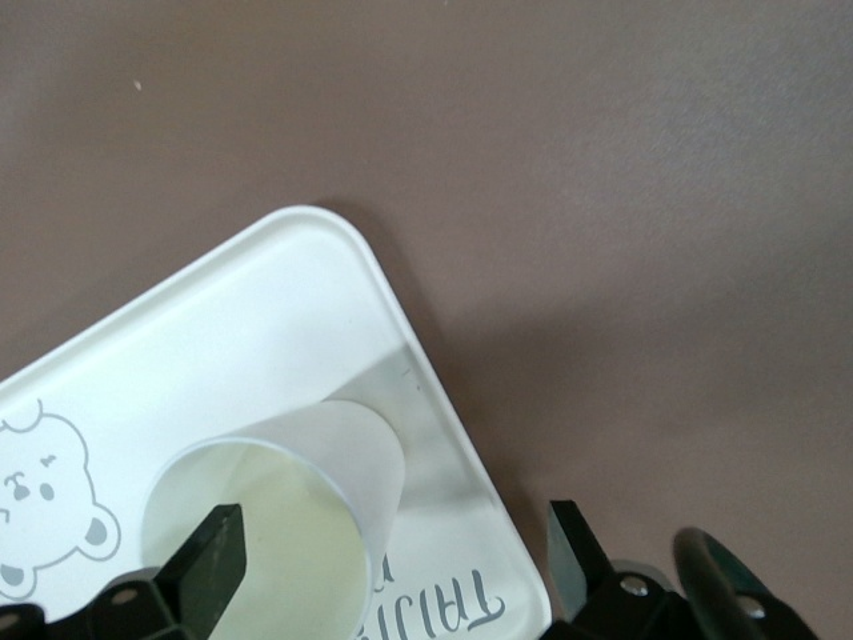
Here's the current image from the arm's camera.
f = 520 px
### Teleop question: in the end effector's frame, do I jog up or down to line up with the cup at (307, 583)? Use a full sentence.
For pointing at the cup at (307, 583), the required vertical shift in gripper coordinates is down.

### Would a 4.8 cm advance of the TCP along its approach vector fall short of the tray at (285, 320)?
yep

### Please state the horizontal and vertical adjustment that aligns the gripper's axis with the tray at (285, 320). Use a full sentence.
To line the gripper up with the tray at (285, 320) in its own frame, it should move 5.2 cm to the left and 5.2 cm up.

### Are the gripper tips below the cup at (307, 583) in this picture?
Nope.

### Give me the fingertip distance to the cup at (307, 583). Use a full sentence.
The separation between the fingertips and the cup at (307, 583) measures 5.1 cm.

